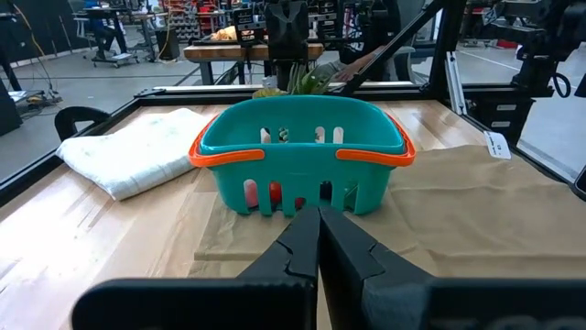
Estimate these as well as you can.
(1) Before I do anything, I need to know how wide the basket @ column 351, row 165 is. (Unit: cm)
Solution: 22.1 cm
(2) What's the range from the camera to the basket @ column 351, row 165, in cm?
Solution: 28.3 cm
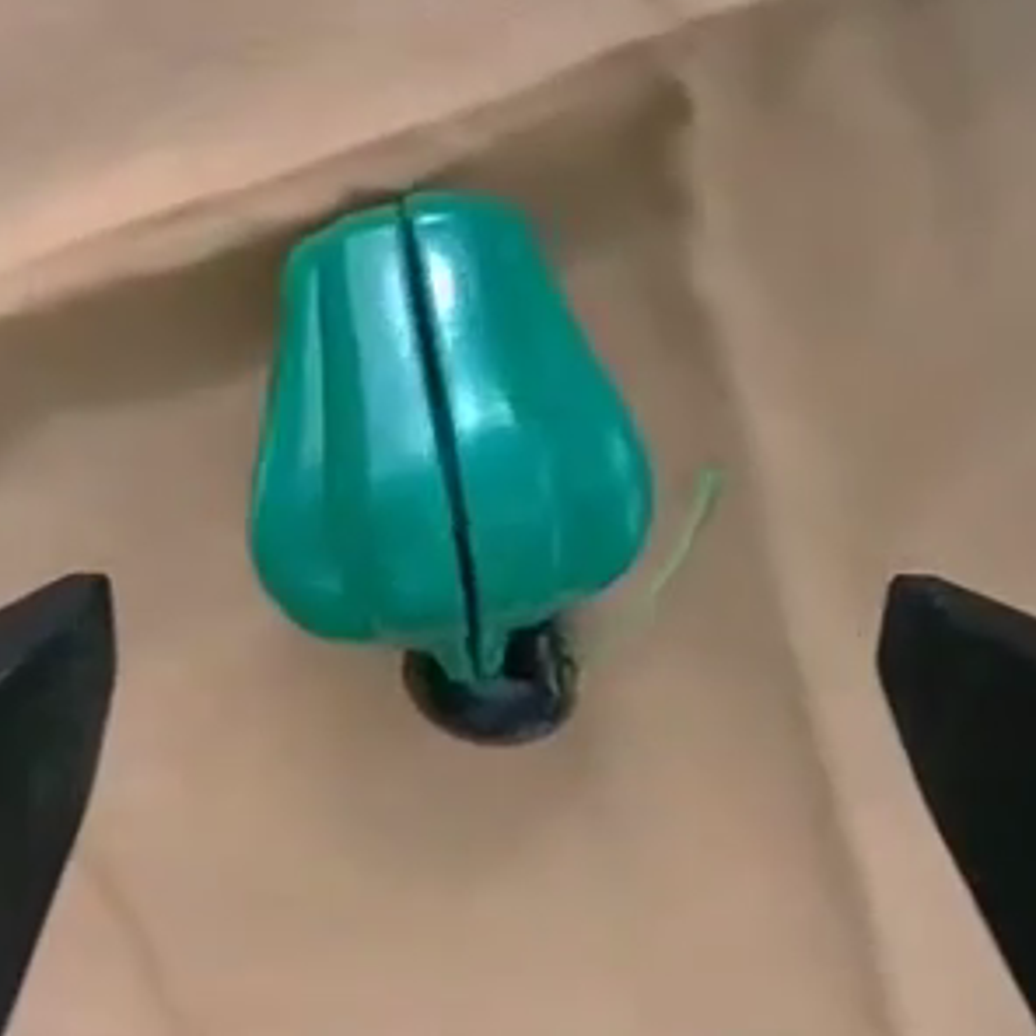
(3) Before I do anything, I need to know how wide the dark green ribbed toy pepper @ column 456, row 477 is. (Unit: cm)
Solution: 4.6 cm
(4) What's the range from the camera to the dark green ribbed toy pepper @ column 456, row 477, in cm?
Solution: 12.7 cm
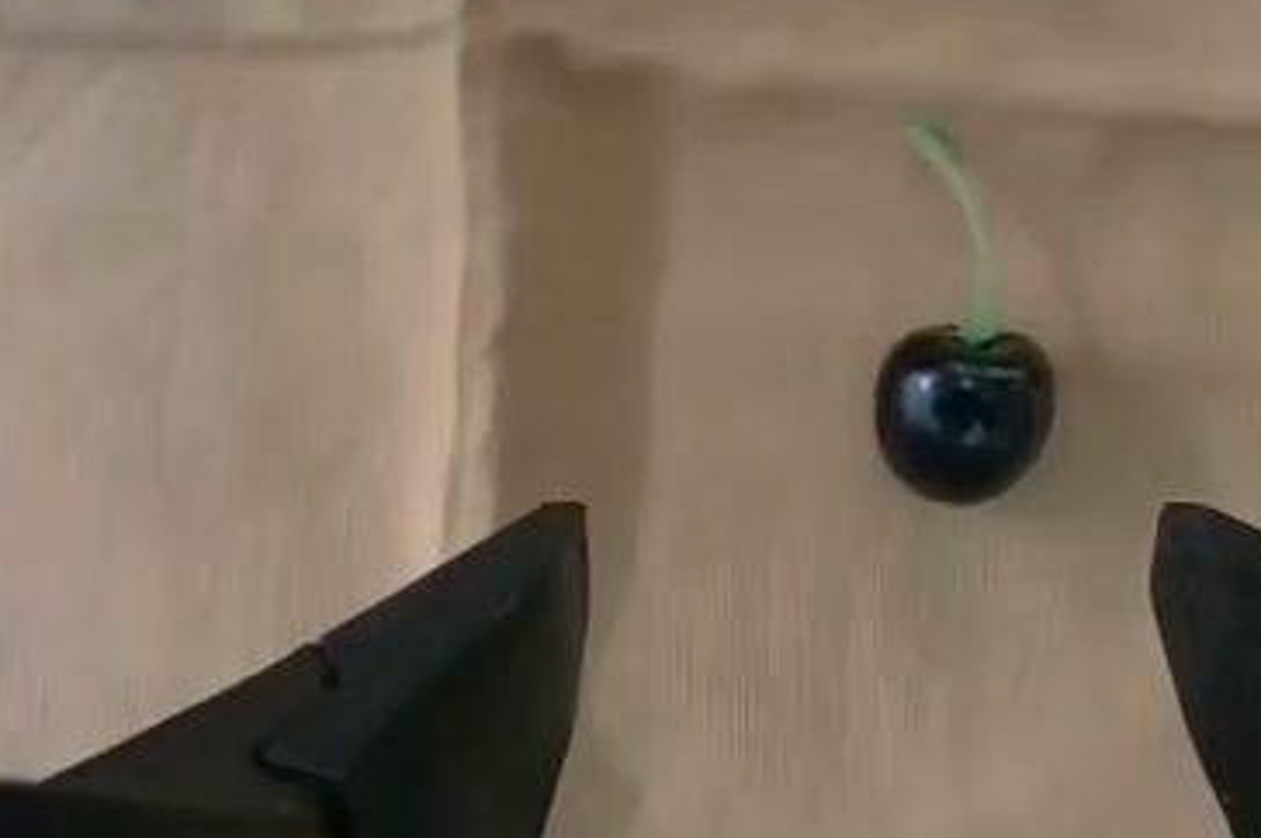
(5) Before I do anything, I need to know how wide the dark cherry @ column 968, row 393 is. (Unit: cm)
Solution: 2.4 cm
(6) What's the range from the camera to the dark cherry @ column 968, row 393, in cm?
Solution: 14.9 cm
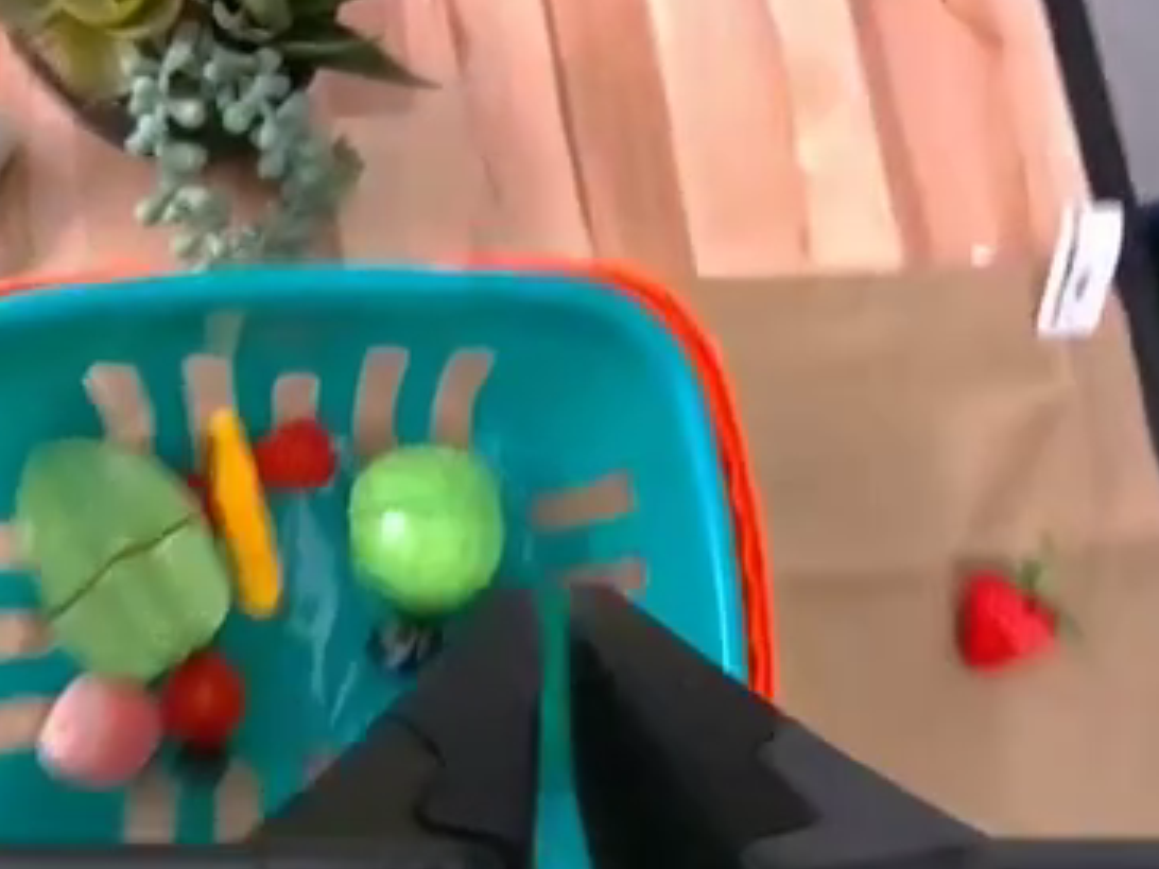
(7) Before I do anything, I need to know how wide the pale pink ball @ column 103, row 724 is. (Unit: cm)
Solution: 3.2 cm
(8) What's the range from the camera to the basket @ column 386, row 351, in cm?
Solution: 30.1 cm
